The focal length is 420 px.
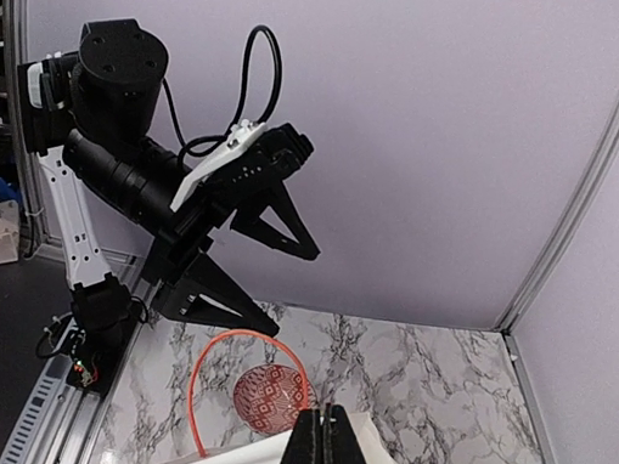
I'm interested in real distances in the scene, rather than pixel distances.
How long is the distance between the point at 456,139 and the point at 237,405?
52.2 centimetres

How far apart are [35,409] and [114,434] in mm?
130

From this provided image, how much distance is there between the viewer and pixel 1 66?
2.235ft

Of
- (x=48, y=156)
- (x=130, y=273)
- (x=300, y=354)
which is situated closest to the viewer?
(x=48, y=156)

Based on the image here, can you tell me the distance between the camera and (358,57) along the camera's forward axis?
22.43 inches

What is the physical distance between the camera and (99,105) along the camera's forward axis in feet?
0.726

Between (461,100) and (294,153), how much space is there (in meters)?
0.468

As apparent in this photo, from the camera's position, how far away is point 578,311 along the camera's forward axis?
0.632 m

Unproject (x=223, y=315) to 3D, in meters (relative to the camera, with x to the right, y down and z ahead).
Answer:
(-0.058, 0.056, 0.276)

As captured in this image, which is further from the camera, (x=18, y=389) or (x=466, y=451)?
(x=466, y=451)

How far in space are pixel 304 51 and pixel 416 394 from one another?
57.6 cm

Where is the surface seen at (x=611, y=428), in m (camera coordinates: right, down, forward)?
(0.456, 0.306, 0.477)

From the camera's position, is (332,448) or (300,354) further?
(300,354)

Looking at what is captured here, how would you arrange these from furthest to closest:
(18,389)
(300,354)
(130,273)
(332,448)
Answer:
(130,273)
(300,354)
(18,389)
(332,448)

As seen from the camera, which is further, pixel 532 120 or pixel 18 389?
pixel 532 120

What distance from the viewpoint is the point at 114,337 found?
23.31 inches

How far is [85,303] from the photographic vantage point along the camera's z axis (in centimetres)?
51.1

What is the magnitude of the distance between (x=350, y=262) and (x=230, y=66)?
41.1cm

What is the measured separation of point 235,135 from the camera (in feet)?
0.787

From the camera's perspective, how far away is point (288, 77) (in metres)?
0.590

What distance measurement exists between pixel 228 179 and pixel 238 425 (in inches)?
17.87

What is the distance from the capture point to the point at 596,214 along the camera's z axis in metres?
0.628

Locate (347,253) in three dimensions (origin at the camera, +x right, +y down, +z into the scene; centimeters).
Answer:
(6.9, 3.9, 76.9)
